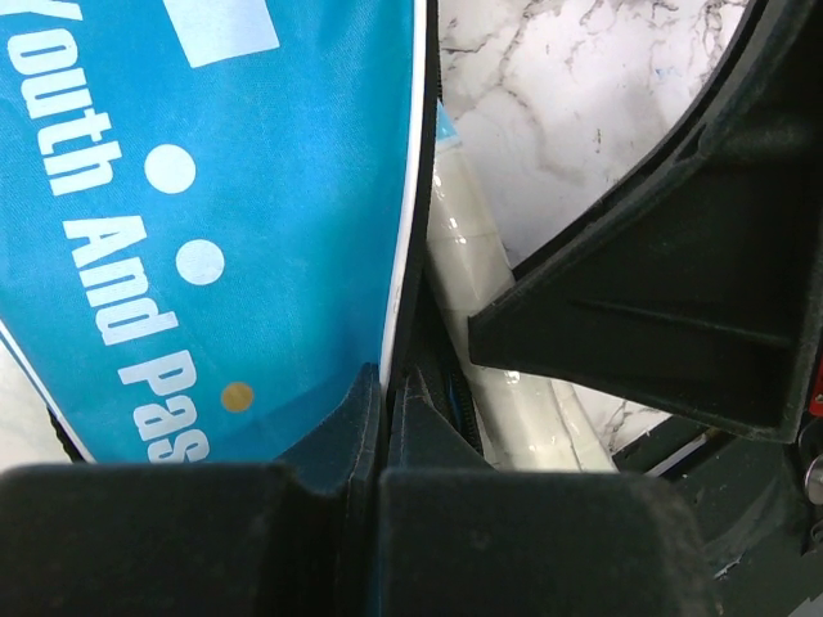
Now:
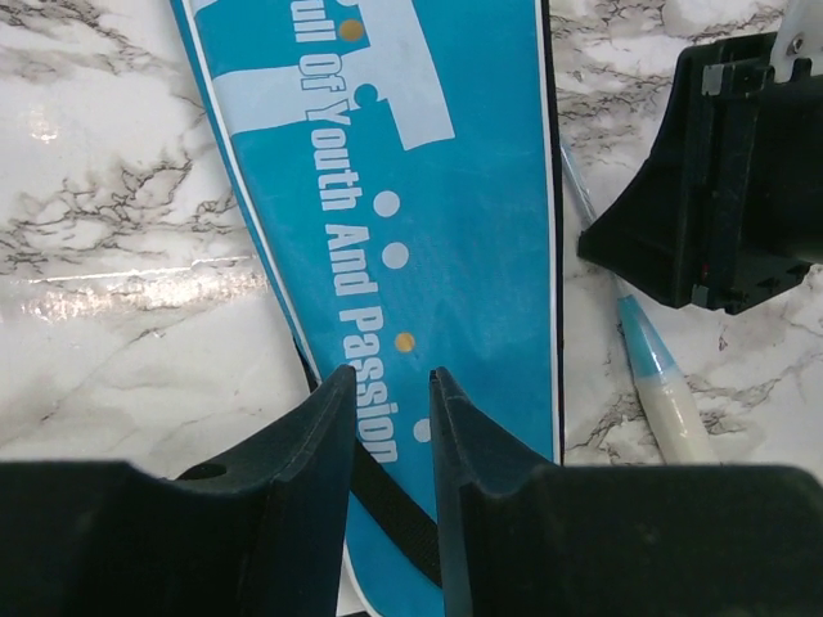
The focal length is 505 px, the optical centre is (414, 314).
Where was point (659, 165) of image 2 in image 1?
moved
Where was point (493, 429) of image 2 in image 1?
on the gripper
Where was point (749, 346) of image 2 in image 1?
hidden
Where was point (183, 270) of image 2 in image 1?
out of view
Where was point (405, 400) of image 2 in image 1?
hidden
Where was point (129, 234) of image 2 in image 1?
out of view
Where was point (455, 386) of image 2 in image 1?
on the gripper
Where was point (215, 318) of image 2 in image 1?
out of view
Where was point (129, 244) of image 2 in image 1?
out of view
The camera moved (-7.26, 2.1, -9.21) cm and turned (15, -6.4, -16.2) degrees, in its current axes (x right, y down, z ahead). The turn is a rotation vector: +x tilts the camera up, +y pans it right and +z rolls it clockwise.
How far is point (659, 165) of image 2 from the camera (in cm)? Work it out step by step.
Same point in image 1: it moved, so can't triangulate
Depth by eye ≈ 21.4 cm
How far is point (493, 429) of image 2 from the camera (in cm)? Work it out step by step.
Same point in image 1: it moves with the camera, so can't triangulate
Depth by eye ≈ 9.7 cm
